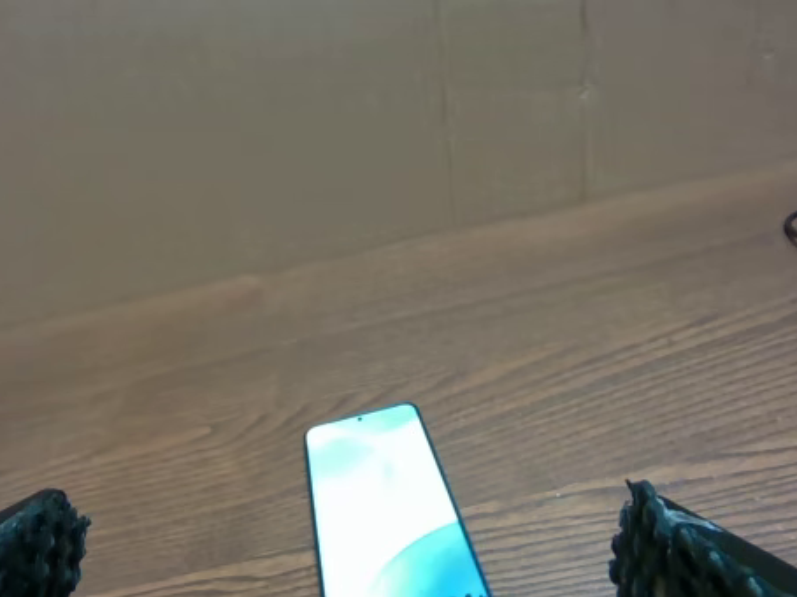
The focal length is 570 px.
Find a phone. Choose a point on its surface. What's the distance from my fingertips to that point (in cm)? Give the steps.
Where the fingertips would meet: at (348, 519), depth ≈ 9.5 cm
Phone: at (388, 524), depth ≈ 29.2 cm
Ahead = object depth - fingertip depth = 29.2 - 9.5 = 19.7 cm
Right of the fingertips ≈ 1.9 cm
Down from the fingertips ≈ 7.2 cm
Total distance = sqrt(ahead^2 + right^2 + down^2) = sqrt(19.7^2 + 1.9^2 + 7.2^2) = 21.1 cm
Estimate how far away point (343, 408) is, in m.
0.39
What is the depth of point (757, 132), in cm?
62.0
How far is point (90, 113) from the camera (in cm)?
53.5
